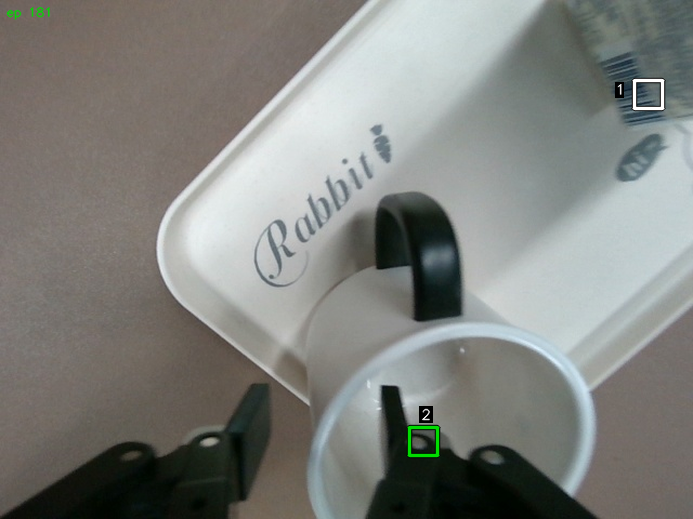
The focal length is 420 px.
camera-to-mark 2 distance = 5 in
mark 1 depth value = 7 in
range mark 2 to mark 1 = 6 in
